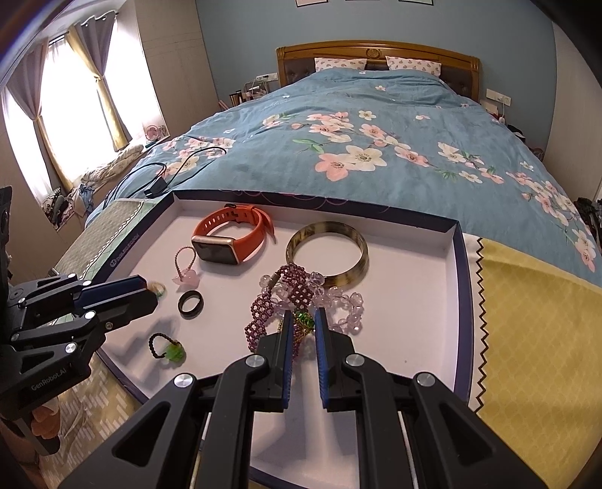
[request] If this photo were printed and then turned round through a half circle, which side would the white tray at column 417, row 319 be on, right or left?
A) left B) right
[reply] A) left
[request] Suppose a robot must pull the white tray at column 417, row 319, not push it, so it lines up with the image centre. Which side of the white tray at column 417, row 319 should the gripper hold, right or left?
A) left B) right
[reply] A) left
